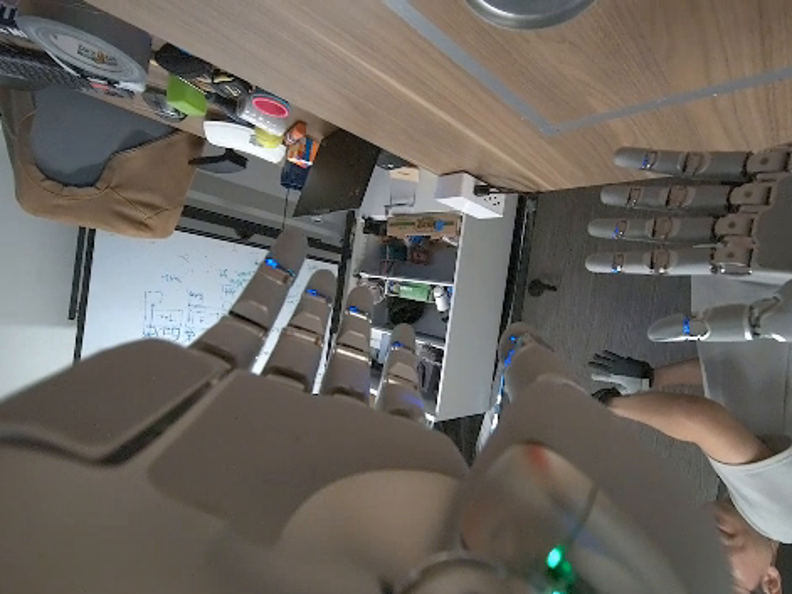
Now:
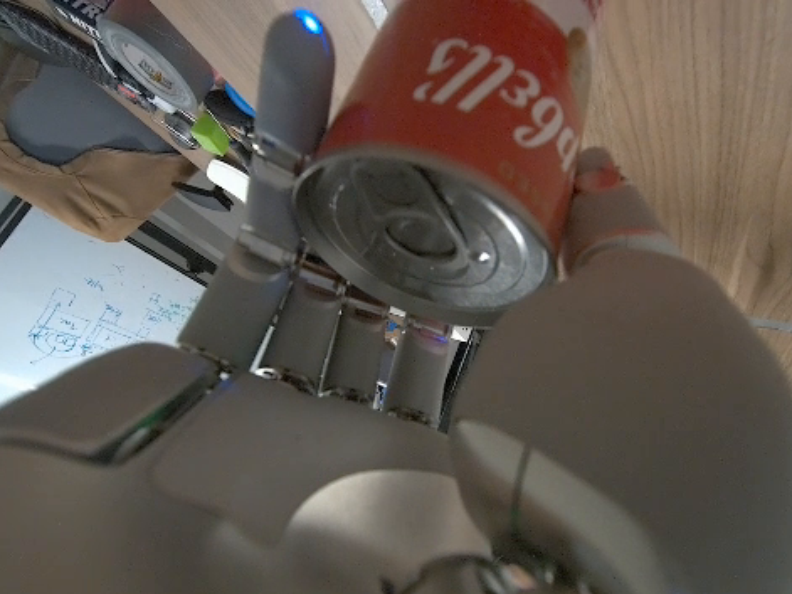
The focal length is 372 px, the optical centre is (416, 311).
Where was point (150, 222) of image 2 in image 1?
[189, 206]
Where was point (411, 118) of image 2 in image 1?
out of view
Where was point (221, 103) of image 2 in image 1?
[174, 58]
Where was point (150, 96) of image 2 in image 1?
[115, 82]
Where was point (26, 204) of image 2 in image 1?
[89, 230]
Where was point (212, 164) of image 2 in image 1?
[206, 126]
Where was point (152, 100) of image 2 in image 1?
[120, 85]
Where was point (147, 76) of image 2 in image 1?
[91, 61]
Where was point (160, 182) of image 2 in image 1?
[179, 165]
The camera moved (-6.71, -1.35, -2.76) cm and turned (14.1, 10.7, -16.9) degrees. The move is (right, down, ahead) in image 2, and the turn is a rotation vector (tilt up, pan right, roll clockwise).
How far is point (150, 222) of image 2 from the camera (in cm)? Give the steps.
Same point in image 1: (189, 206)
Lens distortion: small, but non-square pixels can throw off triangulation
Depth ≈ 165.6 cm
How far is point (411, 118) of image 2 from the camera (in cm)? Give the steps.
Same point in image 1: out of view, so can't triangulate
Depth ≈ 7.6 cm
